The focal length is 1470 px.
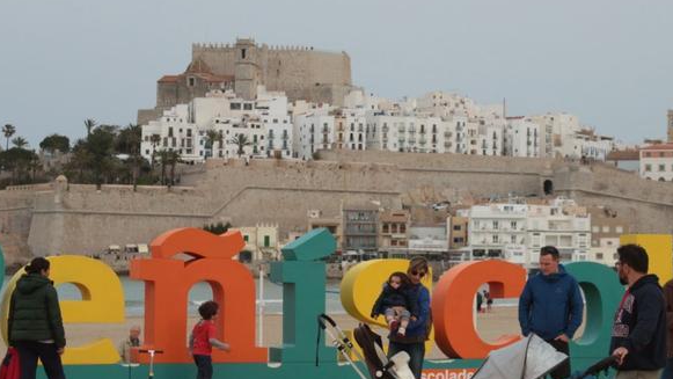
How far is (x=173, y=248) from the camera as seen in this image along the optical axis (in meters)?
13.0

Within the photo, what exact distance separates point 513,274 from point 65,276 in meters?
4.27

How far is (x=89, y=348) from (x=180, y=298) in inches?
35.4

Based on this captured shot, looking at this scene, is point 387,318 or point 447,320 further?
point 447,320

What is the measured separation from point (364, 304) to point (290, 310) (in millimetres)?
698

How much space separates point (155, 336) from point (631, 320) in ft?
18.1

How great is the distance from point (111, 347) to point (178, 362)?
609 millimetres

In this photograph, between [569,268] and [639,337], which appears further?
[569,268]

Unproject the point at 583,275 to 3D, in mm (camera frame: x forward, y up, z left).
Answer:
(14368, -840, -2417)

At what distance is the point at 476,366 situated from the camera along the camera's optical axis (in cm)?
1405

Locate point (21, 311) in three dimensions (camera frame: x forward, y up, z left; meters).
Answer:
(11.38, -0.95, 2.45)

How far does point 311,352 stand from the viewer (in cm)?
1345

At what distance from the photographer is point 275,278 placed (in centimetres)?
1342

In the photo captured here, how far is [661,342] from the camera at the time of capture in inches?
335

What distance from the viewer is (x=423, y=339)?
1140 cm

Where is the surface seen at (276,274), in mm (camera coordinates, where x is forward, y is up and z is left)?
(13361, -771, 549)

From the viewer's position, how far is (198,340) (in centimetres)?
1273

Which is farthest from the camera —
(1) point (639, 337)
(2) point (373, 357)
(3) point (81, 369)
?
(3) point (81, 369)

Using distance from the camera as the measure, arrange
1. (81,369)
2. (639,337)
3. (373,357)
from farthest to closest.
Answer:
(81,369) → (373,357) → (639,337)

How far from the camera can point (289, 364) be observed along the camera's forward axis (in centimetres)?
1331

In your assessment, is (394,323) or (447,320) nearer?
(394,323)

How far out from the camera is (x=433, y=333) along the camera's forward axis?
14.2 metres
